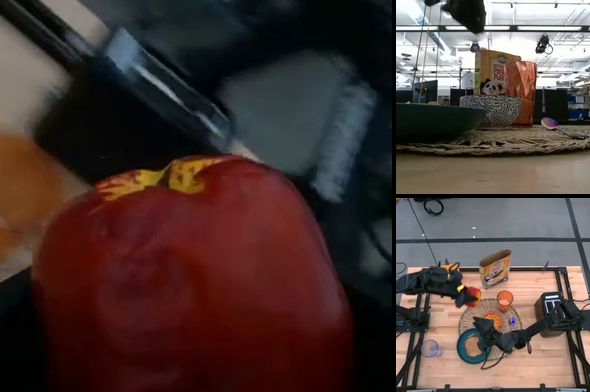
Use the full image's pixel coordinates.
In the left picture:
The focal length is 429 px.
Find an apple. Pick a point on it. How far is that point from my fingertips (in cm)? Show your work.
Where the fingertips would meet: pixel (191, 285), depth ≈ 11.0 cm
Apple: pixel (190, 305), depth ≈ 7.3 cm
Forward = object depth − fingertip depth = 7.3 − 11.0 = -3.7 cm
Right of the fingertips ≈ -0.3 cm
Down from the fingertips ≈ -0.3 cm
Straight-line distance = √(forward² + right² + down²) = √((-3.7)² + (-0.3)² + (-0.3)²) = 3.7 cm
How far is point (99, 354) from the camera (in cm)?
7.5
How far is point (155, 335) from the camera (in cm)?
7.3
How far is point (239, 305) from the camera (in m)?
0.07
